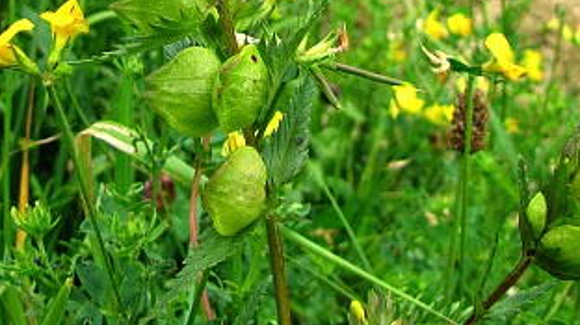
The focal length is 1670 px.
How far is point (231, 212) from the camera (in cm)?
30.2
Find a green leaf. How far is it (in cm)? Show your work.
Pixel: (290, 136)
Edges: (276, 184), (309, 77)
Size in pixels = sqrt((309 - 276)**2 + (184 - 77)**2) = 112 px
Actual size ~ 2.1 cm
Depth = focal length * actual size / size in pixels = 1670 * 2.1 / 112 = 31.3 cm
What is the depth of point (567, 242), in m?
0.31
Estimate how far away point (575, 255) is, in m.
0.31
